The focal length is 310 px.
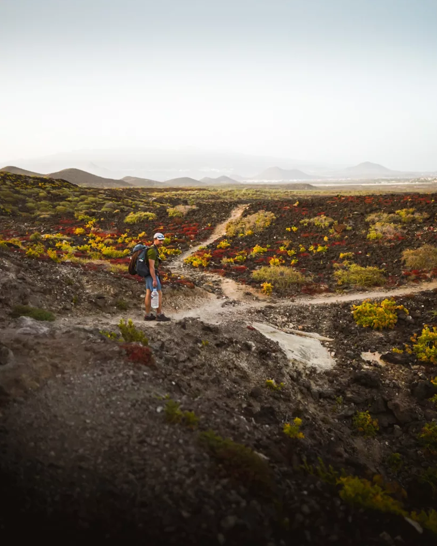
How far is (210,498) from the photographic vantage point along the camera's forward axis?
417 cm

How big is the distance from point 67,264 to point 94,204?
105 ft

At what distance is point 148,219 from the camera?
3596 centimetres

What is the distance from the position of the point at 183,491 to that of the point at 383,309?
40.3 feet

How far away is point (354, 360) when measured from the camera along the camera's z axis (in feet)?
36.2

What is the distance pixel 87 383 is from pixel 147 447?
1991mm

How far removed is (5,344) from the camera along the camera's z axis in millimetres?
6699

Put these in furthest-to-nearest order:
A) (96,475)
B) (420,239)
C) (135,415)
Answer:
(420,239)
(135,415)
(96,475)

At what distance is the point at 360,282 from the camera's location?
17658 mm

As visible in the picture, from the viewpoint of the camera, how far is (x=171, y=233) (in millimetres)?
30466

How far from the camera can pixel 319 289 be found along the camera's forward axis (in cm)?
1730

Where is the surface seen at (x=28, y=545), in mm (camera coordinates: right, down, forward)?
(-2139, 3057, 3481)

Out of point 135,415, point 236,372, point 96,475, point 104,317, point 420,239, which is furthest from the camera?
point 420,239

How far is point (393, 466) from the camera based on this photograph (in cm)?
715

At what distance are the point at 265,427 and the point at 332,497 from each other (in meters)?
1.85

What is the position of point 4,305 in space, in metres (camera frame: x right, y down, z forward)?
(-6.45, 0.99, 9.33)

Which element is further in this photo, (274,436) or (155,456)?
(274,436)

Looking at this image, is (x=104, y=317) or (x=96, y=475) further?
(x=104, y=317)

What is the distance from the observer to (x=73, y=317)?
10374 millimetres

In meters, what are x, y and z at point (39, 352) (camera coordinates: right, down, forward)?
(-3.84, 1.71, 6.66)

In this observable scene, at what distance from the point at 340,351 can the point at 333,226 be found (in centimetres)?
1856

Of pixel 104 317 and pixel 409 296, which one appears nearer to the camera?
pixel 104 317

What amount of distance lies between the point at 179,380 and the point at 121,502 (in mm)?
3142
